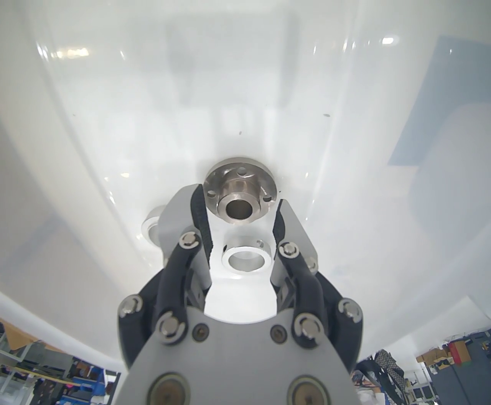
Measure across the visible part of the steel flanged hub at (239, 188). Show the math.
Physical span ≈ 4.7 cm
Opposite edges: (233, 158), (247, 222)
Span in the image = √((247 - 233)² + (222 - 158)²) = 66 px
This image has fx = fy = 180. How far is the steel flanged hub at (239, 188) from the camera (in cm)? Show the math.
Distance = focal length × physical span / span in the image = 180 × 4.7 / 66 = 12.8 cm
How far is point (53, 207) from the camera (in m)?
0.166
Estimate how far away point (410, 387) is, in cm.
238.1
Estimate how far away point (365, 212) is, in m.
0.155
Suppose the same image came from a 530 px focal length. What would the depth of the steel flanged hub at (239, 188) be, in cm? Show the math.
Distance = focal length × physical span / span in the image = 530 × 4.7 / 66 = 37.7 cm
